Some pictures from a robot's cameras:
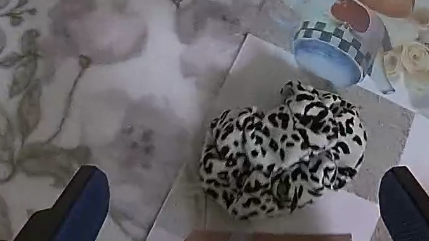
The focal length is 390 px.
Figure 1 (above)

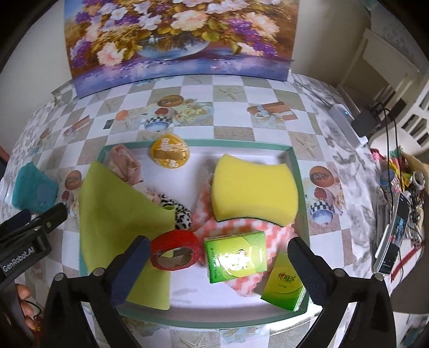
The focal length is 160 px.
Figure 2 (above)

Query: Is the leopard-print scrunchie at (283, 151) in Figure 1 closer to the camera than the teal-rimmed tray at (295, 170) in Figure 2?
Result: Yes
